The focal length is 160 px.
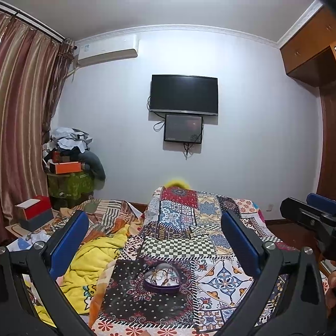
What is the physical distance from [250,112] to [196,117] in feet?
2.216

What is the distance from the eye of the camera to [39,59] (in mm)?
1100

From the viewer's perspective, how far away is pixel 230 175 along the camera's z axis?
1.716 meters

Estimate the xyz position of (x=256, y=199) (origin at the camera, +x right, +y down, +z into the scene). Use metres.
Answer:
(1.108, 0.387, 1.734)

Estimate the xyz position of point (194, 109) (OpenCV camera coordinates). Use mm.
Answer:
(279, -609, 1573)

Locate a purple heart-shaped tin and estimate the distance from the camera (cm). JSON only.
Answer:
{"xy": [161, 277], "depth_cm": 36.2}

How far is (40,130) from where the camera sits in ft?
4.548

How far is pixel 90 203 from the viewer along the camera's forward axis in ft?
3.844

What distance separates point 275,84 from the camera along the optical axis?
4.847ft

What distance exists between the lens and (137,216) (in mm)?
1170

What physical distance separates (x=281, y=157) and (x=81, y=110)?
2.599 m

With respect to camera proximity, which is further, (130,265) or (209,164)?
(209,164)

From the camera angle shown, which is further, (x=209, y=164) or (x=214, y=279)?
(x=209, y=164)

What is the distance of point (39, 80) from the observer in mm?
1207

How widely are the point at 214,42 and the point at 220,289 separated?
225.8 cm

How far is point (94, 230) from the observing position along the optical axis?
2.687 ft

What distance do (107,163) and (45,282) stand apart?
189.2 cm

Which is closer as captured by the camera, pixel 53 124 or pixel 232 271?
pixel 232 271
